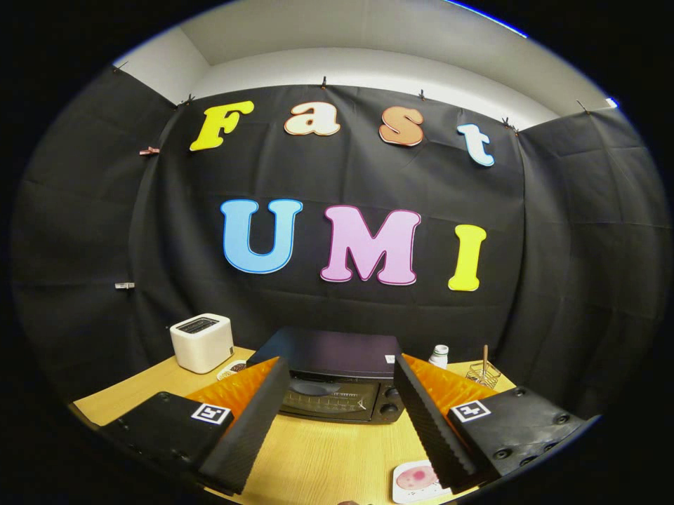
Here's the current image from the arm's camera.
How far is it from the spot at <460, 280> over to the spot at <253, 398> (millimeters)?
945 millimeters
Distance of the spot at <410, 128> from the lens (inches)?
34.7 inches
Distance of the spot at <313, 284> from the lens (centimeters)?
83.1 centimeters
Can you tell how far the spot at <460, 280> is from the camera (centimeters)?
84.9 centimeters
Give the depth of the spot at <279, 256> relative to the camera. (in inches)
32.7 inches
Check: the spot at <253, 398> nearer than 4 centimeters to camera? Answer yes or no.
no
